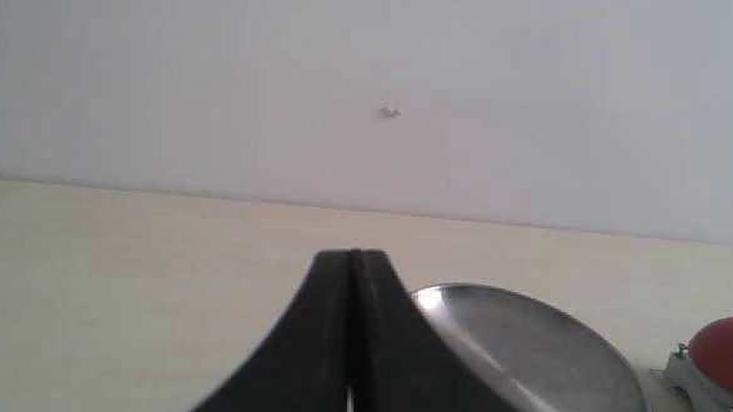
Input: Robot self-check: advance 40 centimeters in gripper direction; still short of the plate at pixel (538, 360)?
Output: No
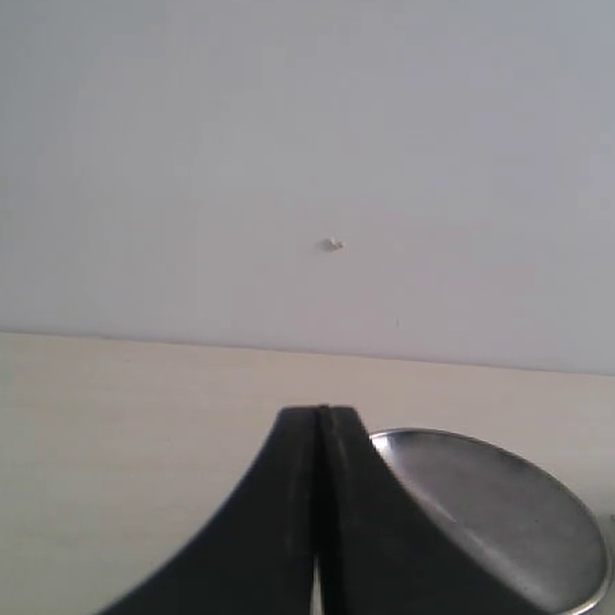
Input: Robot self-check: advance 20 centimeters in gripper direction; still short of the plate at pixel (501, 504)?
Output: Yes
